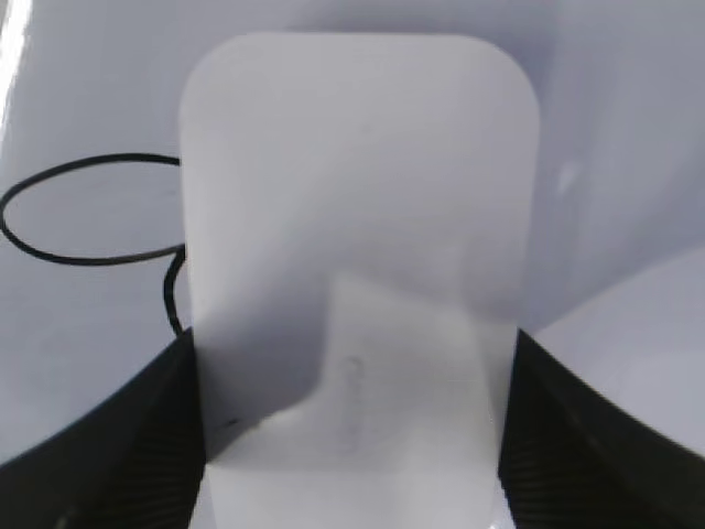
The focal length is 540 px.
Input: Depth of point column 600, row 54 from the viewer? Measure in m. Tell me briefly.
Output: That's 0.113 meters.
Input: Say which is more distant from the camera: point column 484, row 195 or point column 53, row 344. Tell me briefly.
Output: Point column 53, row 344, it's more distant.
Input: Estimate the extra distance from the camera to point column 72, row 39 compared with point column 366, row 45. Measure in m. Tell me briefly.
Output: Around 0.036 meters, I think.
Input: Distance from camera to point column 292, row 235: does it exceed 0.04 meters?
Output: yes
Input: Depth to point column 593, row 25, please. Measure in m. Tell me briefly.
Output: Somewhere near 0.112 meters.
